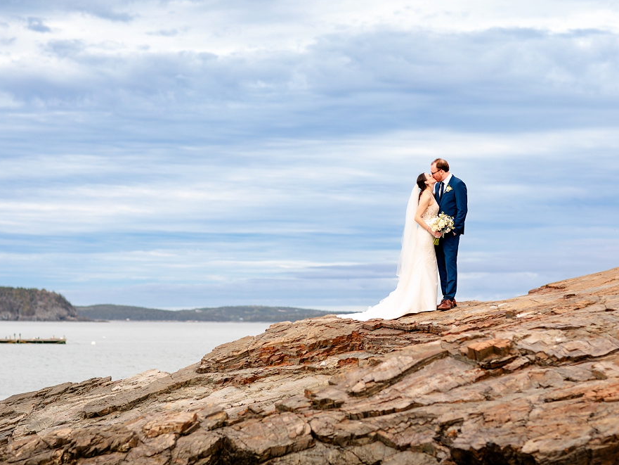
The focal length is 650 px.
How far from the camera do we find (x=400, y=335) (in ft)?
54.1

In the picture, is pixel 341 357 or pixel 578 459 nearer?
pixel 578 459

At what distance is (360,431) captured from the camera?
41.0ft

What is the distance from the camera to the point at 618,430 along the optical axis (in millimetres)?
10752

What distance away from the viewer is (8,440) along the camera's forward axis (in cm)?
1614

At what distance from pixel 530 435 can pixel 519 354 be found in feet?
8.00

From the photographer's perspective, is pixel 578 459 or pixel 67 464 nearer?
pixel 578 459

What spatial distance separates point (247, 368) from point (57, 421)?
5.14 meters

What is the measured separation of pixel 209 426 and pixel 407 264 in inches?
314

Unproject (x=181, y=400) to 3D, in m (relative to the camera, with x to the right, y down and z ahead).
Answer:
(-3.14, 4.13, 15.98)

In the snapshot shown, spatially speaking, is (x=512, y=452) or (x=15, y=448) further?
(x=15, y=448)

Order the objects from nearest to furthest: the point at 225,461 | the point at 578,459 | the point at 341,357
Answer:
the point at 578,459 → the point at 225,461 → the point at 341,357

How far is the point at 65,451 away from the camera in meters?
13.8

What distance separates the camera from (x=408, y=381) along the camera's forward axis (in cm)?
1338

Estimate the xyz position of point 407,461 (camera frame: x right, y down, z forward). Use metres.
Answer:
(1.78, 4.13, 11.86)

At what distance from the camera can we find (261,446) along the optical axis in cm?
1276

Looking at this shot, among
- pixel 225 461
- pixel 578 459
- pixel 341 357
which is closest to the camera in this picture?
pixel 578 459

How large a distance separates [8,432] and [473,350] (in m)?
12.3

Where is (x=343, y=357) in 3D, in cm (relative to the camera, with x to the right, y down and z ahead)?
(85, 314, 1649)

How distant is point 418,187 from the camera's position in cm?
1929

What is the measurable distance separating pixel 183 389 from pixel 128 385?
10.5 ft

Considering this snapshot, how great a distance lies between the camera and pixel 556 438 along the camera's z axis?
10.9m

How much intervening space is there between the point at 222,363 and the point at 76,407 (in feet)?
13.8
